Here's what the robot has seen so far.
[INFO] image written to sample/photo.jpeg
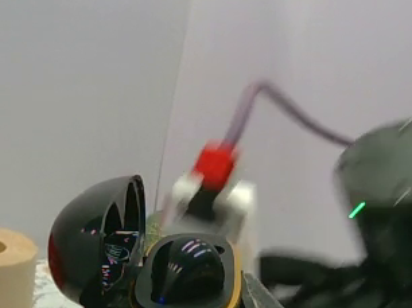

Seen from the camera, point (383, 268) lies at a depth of 23.6 centimeters.
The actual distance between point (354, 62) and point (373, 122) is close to 9.8 centimeters.
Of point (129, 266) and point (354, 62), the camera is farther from point (354, 62).
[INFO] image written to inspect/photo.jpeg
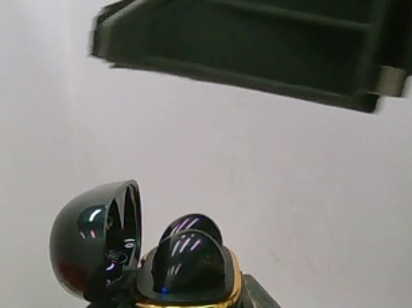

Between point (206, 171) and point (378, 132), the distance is 22.9 centimeters.
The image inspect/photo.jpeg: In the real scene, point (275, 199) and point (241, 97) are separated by 14.3 centimeters, point to point.
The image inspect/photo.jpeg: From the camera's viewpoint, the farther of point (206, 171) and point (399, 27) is point (206, 171).
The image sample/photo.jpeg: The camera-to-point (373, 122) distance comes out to 82.9 centimeters.
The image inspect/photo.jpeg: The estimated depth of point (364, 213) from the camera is 68.3 centimeters.
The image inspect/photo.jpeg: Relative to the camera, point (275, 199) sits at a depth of 71.4 centimeters.
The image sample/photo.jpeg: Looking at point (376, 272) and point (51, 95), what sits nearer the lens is point (376, 272).
